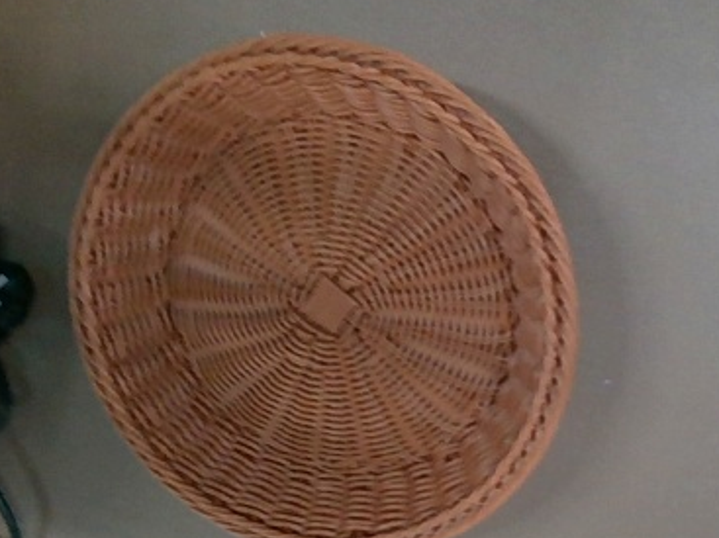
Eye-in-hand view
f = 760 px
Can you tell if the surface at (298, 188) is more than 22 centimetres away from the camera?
yes
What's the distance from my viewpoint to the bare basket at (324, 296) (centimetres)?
46.3 centimetres
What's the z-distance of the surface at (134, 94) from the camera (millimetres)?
494 millimetres
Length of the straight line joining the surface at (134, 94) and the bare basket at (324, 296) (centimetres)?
16.8 centimetres
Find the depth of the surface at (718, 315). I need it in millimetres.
403 millimetres
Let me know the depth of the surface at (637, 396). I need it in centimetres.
42.5 centimetres
